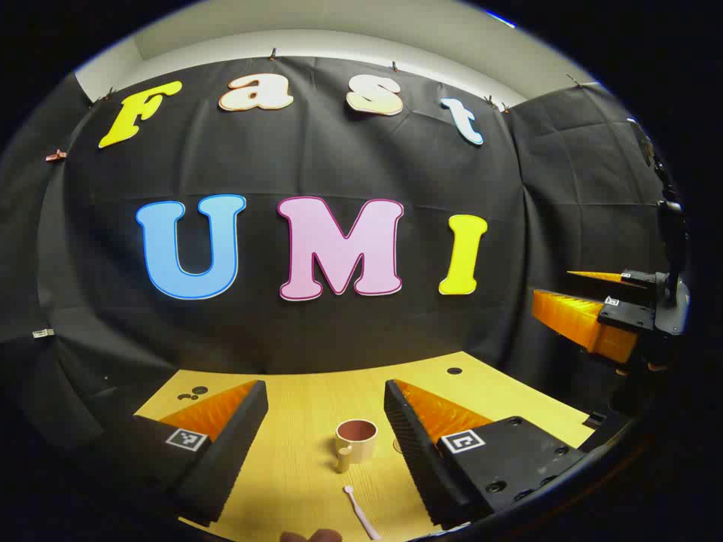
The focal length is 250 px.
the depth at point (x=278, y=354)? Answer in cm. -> 66.6
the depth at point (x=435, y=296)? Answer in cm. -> 76.1
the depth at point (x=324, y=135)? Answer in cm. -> 60.2
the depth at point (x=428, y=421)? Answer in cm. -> 9.0
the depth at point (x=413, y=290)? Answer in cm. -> 73.7
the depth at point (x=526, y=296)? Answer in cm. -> 82.7
